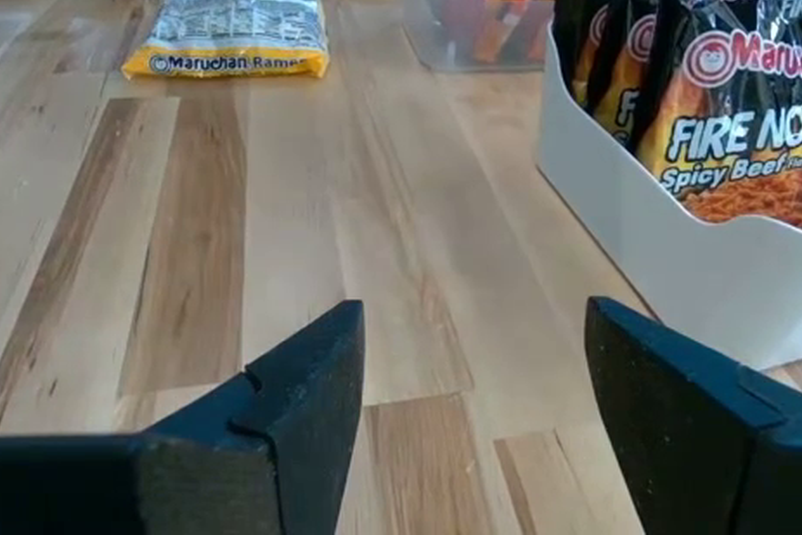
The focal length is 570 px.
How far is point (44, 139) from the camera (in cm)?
32.2
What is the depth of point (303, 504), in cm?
7.0
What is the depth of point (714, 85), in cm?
24.3
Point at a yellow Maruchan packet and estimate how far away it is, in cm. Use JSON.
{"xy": [238, 26], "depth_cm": 39.4}
